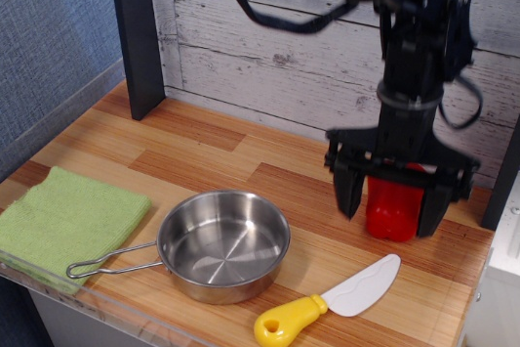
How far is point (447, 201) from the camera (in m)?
0.394
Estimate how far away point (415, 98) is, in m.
0.357
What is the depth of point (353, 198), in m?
0.438
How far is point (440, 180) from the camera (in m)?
0.395
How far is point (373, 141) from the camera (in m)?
0.406
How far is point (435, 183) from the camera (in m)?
0.399
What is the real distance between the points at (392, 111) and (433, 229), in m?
0.094
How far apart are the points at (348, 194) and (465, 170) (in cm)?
8.2
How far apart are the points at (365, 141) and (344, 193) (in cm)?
4.2
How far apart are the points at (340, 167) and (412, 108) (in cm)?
7.4
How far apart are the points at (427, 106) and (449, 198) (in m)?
0.070
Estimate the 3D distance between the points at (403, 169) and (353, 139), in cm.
4.1
